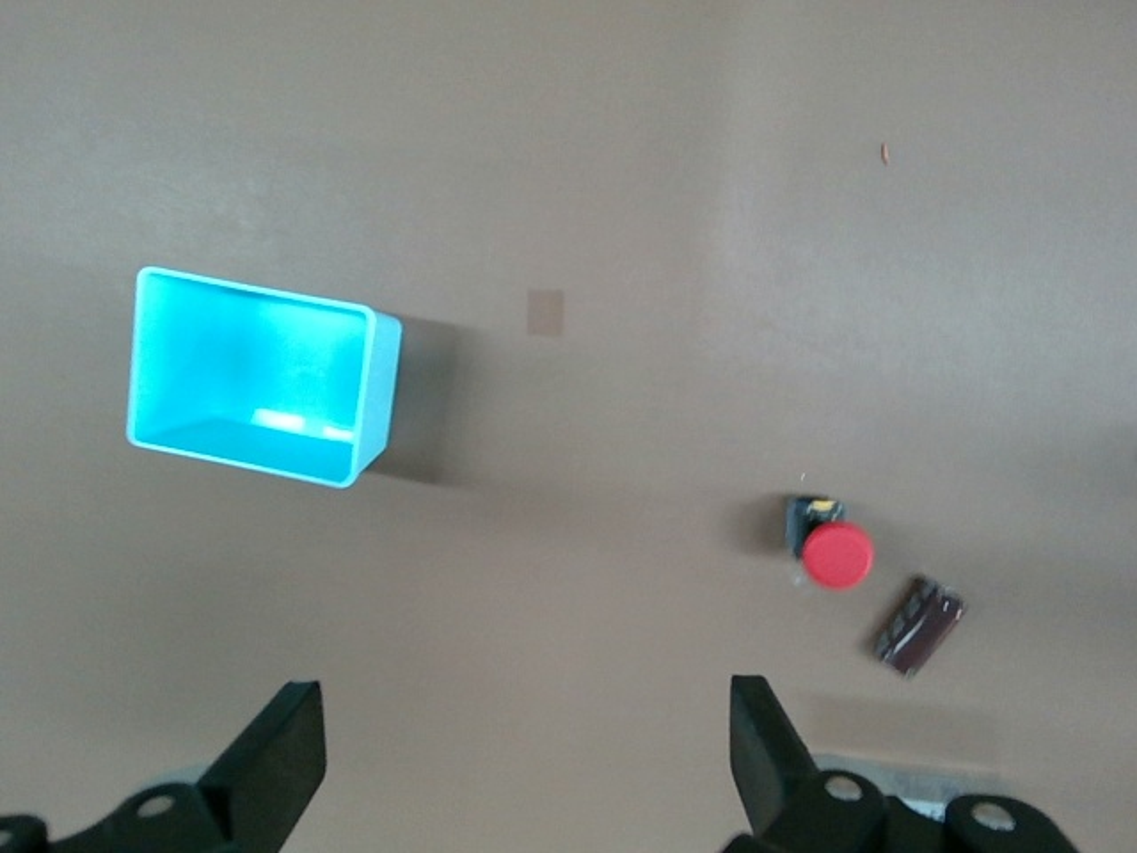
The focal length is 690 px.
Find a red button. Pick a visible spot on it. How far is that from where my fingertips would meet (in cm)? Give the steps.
Where the fingertips would meet: at (530, 694), depth ≈ 16.4 cm
Red button: at (839, 550), depth ≈ 38.1 cm
Forward = object depth − fingertip depth = 38.1 − 16.4 = 21.7 cm
Right of the fingertips ≈ 15.8 cm
Down from the fingertips ≈ 0.2 cm
Total distance = √(forward² + right² + down²) = √(21.7² + 15.8² + 0.2²) = 26.8 cm
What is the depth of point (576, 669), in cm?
48.7
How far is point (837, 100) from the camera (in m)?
0.412
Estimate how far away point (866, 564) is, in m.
0.380
